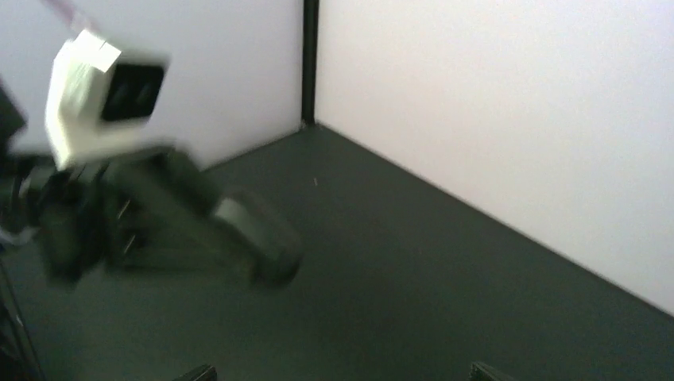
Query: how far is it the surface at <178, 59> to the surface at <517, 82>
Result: about 621 mm
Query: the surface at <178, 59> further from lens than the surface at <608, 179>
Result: yep
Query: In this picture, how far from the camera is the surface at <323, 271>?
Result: about 562 mm
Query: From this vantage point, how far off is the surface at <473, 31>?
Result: about 594 mm
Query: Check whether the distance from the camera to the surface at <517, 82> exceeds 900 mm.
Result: nope
